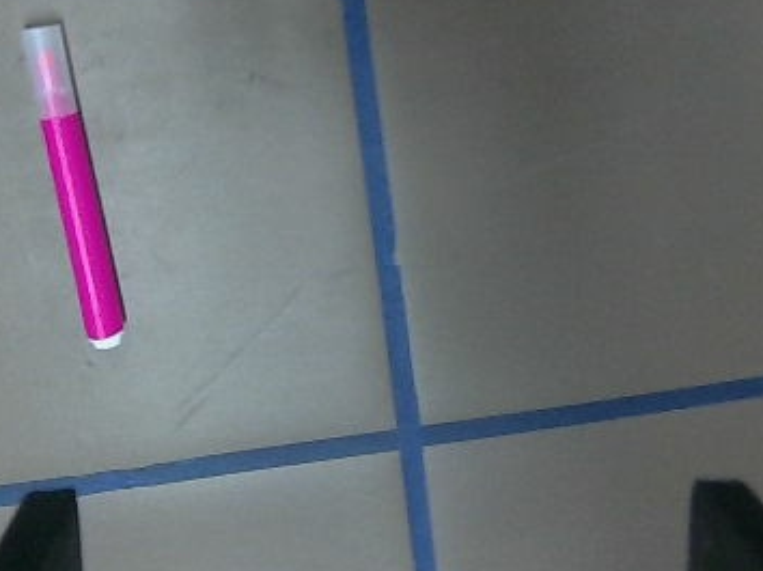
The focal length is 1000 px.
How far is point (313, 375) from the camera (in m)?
0.427
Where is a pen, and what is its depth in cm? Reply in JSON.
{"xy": [44, 42], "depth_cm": 38.7}
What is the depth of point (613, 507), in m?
0.448
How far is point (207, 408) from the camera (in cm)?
42.7
